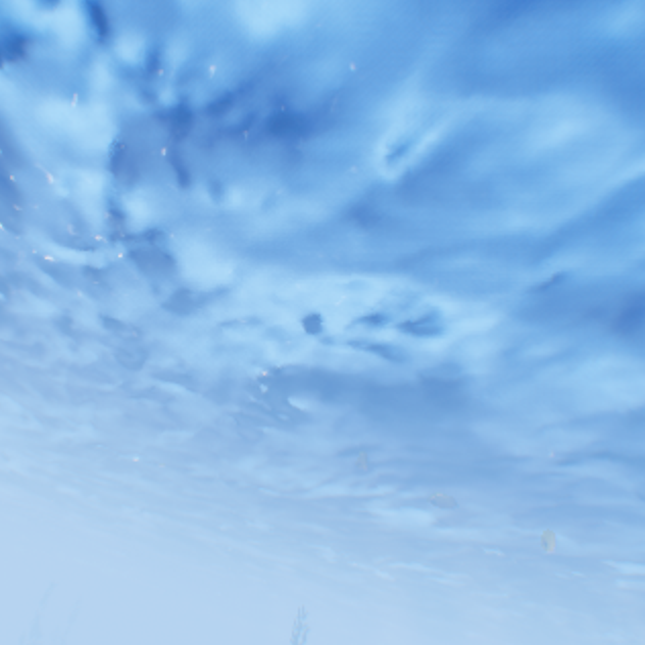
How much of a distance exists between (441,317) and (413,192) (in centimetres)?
385

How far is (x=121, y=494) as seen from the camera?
3755 centimetres

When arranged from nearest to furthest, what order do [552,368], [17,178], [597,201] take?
[597,201] → [17,178] → [552,368]

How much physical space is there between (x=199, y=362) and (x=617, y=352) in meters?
10.3

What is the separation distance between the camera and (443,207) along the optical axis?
10.9 metres

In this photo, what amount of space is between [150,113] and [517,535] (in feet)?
73.3

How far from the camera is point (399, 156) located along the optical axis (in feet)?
33.1

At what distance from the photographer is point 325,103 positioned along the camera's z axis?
30.7ft

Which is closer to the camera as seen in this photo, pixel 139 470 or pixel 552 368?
pixel 552 368

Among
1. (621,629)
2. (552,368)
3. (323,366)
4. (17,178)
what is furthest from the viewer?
(621,629)

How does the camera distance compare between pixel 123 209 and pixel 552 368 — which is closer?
pixel 123 209

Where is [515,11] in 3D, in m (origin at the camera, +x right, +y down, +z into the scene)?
(2.17, -3.62, 7.76)

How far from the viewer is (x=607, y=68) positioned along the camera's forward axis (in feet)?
27.2

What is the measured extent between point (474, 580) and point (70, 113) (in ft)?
105

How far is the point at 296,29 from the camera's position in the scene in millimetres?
8333

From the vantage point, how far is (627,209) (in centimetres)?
1033

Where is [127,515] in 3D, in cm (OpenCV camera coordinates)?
(-1322, 1283, 4303)

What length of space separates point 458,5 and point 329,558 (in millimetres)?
35983

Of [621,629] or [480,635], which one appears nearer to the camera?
[621,629]

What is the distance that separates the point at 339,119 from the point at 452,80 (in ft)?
5.52

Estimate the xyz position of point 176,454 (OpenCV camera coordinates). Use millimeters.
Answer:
(-6277, 5499, 27277)

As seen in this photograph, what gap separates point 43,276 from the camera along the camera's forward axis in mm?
15631

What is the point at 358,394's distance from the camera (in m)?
18.2
